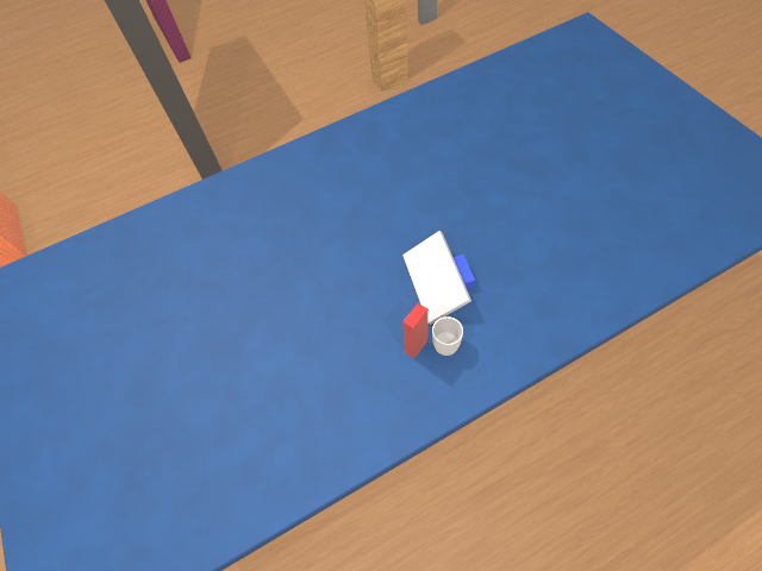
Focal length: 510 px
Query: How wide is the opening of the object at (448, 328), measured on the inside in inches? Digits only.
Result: 1.7
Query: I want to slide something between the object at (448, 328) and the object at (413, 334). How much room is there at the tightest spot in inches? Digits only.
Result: 0.3
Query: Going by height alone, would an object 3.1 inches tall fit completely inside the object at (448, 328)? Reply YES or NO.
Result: NO
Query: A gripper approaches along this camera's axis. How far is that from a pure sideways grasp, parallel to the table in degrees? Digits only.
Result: 60
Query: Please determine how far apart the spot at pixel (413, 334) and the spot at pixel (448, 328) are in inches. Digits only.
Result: 4.1
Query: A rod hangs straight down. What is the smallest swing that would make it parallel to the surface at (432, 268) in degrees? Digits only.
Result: 57
